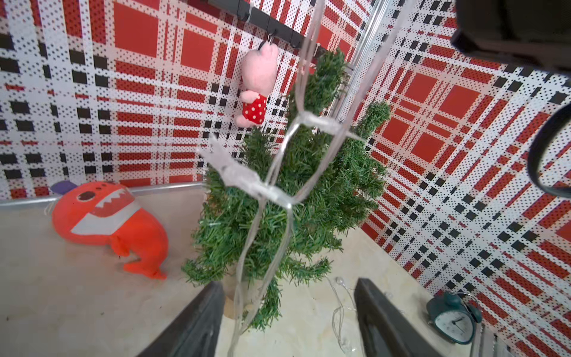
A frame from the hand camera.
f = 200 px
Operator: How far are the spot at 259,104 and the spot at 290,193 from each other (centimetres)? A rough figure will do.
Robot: 35cm
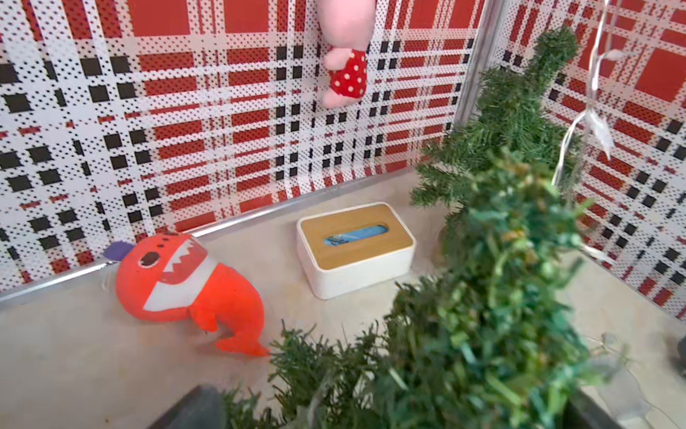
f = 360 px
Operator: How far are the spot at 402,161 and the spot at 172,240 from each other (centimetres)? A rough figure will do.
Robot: 58cm
